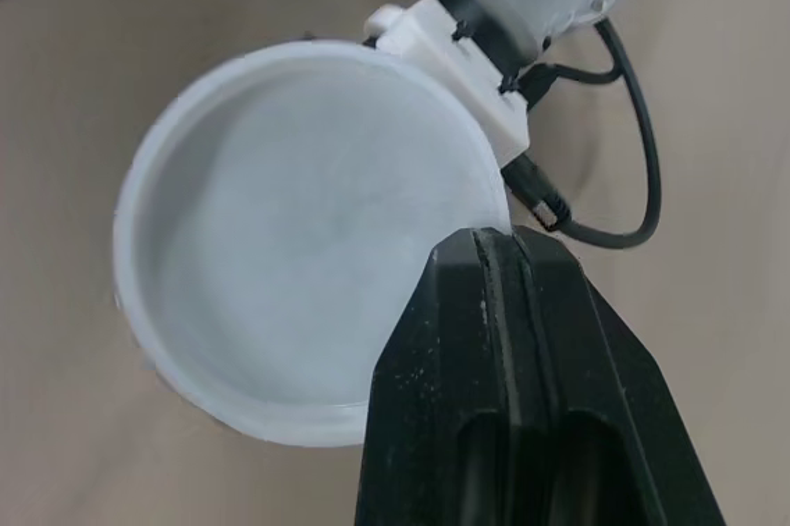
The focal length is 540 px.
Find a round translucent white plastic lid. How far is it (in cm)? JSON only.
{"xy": [295, 188], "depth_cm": 10.3}
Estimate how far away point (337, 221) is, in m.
0.10
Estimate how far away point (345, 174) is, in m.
0.10
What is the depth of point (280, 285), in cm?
10.1
